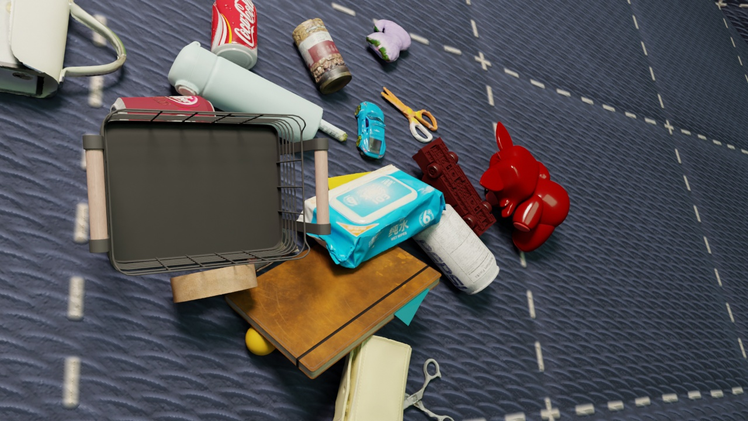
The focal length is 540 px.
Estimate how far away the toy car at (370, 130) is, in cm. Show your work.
Edge pixels: (370, 102), (371, 158)
True size across the line of sight ~ 9.2 cm
Size in the image = sqrt((371 - 370)**2 + (158 - 102)**2) = 56 px
Distance = focal length * true size / size in the image = 540 * 9.2 / 56 = 88.7 cm
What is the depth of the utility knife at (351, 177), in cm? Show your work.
Edge pixels: (329, 188), (369, 172)
True size across the line of sight ~ 6.8 cm
Size in the image = sqrt((369 - 329)**2 + (188 - 172)**2) = 43 px
Distance = focal length * true size / size in the image = 540 * 6.8 / 43 = 85.4 cm
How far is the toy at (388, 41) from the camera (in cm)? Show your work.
Edge pixels: (375, 20), (404, 50)
True size across the line of sight ~ 7.6 cm
Size in the image = sqrt((404 - 375)**2 + (50 - 20)**2) = 42 px
Distance = focal length * true size / size in the image = 540 * 7.6 / 42 = 97.7 cm
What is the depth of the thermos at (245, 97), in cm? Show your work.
Edge pixels: (174, 60), (315, 135)
True size across the line of sight ~ 22.2 cm
Size in the image = sqrt((315 - 174)**2 + (135 - 60)**2) = 160 px
Distance = focal length * true size / size in the image = 540 * 22.2 / 160 = 74.9 cm
